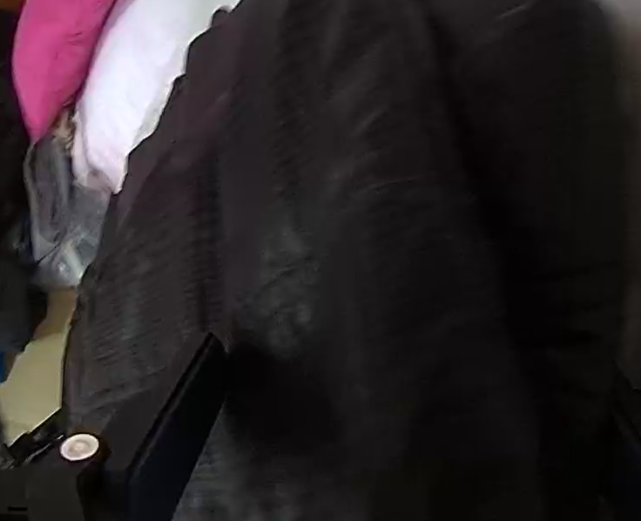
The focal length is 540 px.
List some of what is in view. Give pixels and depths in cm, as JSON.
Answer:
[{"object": "bunched garment", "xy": [376, 189], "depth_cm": 9.4}]

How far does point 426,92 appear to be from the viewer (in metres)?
0.102

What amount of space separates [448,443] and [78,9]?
2.069 feet

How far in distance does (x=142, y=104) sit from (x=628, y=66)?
60.1 centimetres

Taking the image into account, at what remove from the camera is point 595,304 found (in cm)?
8.7

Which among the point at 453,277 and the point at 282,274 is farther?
the point at 282,274

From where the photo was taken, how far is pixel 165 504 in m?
0.085

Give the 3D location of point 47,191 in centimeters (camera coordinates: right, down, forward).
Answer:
(-44.3, -9.7, 77.8)

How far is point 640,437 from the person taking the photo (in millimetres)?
74

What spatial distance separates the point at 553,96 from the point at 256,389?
0.282 feet

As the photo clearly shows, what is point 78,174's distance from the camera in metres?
0.792

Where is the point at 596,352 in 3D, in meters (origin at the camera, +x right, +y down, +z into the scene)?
(0.048, 0.018, 0.085)

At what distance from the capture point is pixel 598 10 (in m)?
0.097

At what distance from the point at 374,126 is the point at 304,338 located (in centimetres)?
4.3

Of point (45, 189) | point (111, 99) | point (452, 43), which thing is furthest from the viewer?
point (45, 189)

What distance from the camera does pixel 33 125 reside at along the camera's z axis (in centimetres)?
73.5

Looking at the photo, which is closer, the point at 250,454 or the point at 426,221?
the point at 426,221

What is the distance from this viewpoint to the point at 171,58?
528mm
